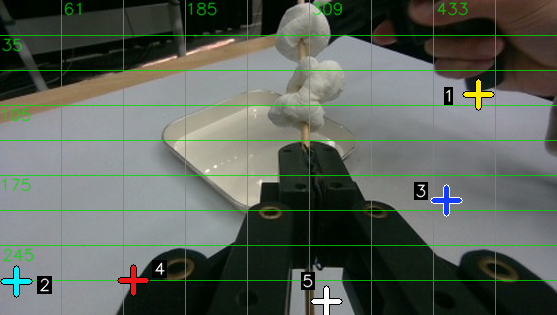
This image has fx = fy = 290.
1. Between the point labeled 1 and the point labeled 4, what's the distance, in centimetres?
50.3
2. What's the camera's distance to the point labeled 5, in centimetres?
18.2
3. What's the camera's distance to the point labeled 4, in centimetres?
18.3
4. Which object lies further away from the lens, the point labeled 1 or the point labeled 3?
point labeled 1
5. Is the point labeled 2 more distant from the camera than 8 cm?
yes
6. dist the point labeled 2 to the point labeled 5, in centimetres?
19.6
